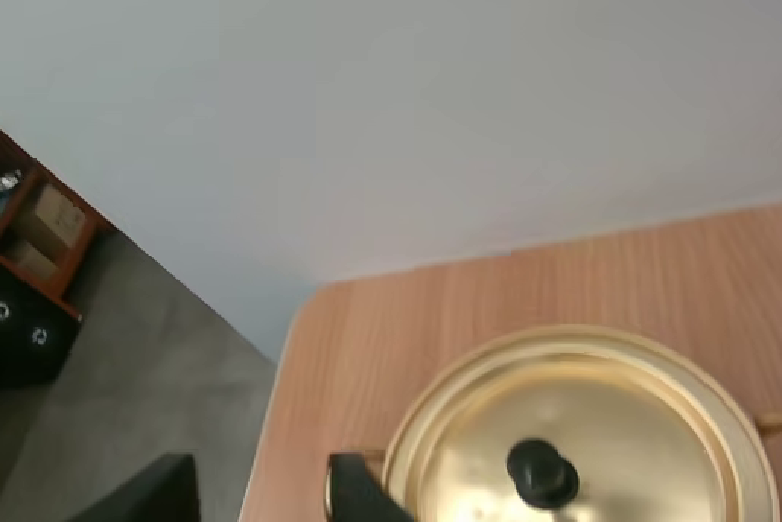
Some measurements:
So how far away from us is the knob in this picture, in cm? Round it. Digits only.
25
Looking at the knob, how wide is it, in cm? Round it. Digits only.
3
